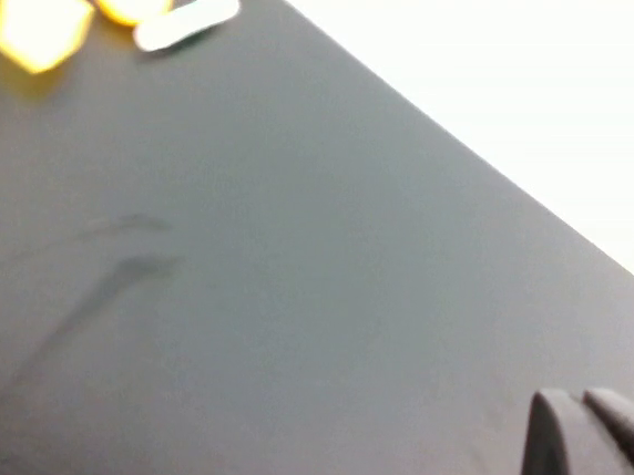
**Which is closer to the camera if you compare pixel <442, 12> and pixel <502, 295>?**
Pixel <502, 295>.

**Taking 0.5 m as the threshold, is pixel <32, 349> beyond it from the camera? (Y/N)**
N.

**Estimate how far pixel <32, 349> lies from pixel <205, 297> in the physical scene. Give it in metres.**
0.106 m.

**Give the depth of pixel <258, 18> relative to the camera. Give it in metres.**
0.589 m.

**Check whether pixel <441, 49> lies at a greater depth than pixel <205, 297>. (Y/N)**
Y.

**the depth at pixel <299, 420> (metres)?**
0.389 m.

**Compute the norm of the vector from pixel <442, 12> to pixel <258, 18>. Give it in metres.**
0.180 m.

